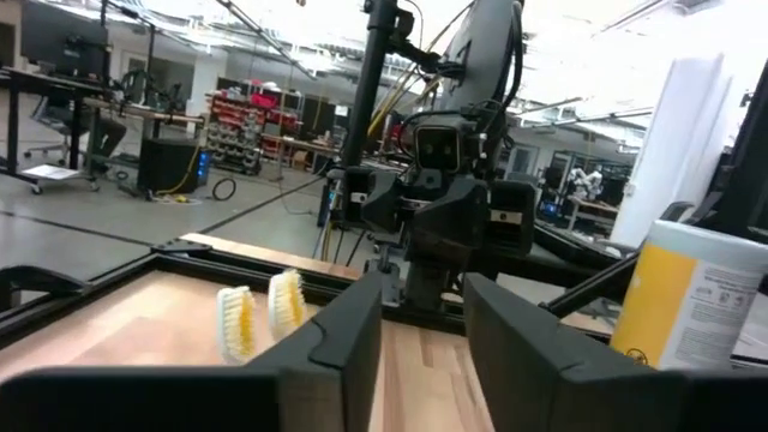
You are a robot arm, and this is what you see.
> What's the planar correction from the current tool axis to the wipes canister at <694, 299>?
right: 30.5 centimeters, then down: 15.7 centimeters
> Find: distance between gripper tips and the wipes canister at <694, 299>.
around 42.4 centimeters
